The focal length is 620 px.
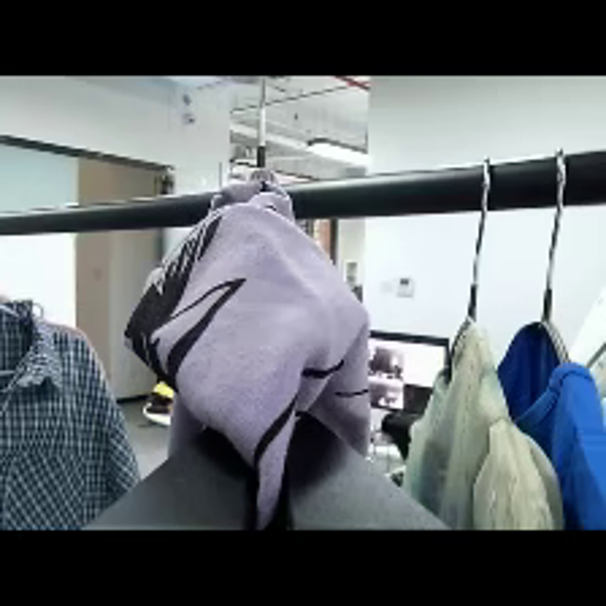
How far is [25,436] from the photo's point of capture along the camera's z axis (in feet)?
3.026

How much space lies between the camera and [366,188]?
18.50 inches

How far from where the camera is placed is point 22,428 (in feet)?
3.023

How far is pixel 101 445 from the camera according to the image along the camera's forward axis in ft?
3.192

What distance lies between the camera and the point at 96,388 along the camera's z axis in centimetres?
96.7

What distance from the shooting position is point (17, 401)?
36.27 inches
